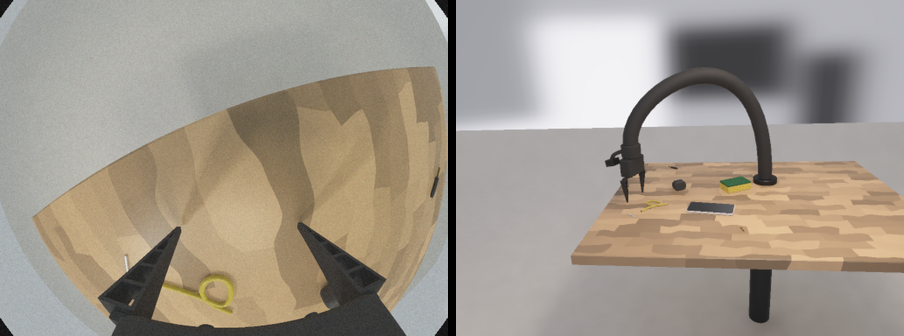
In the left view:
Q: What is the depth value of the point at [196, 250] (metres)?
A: 0.13 metres
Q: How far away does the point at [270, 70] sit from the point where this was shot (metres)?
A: 0.67 metres
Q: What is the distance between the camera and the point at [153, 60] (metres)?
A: 0.67 metres
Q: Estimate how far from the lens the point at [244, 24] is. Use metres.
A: 0.61 metres
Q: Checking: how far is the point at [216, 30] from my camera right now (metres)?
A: 0.63 metres
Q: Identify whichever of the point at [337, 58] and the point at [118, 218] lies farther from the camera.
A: the point at [337, 58]
